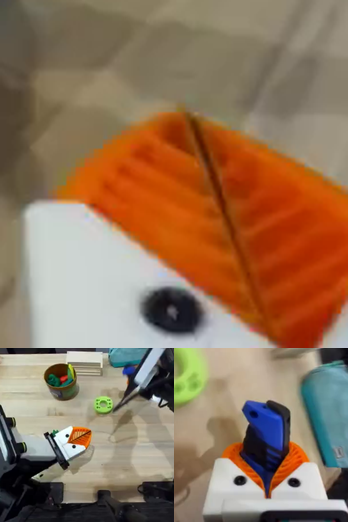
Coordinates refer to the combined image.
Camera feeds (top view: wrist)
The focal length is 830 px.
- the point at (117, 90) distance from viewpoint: 499 mm
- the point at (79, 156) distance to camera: 444 mm
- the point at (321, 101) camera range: 536 mm
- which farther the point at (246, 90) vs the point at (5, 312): The point at (246, 90)
